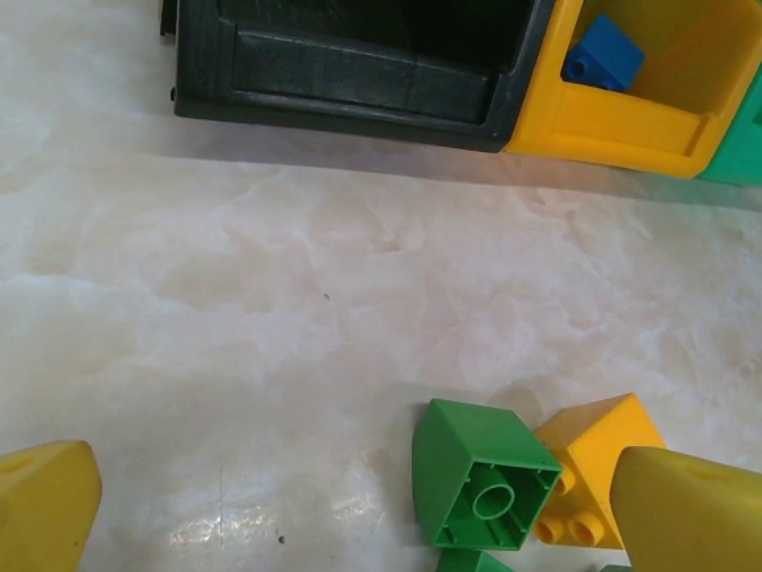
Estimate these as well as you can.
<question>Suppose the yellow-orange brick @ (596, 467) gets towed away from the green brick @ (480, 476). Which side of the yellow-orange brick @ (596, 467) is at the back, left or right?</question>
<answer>left</answer>
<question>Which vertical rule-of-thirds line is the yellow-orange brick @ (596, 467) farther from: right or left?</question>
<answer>left</answer>
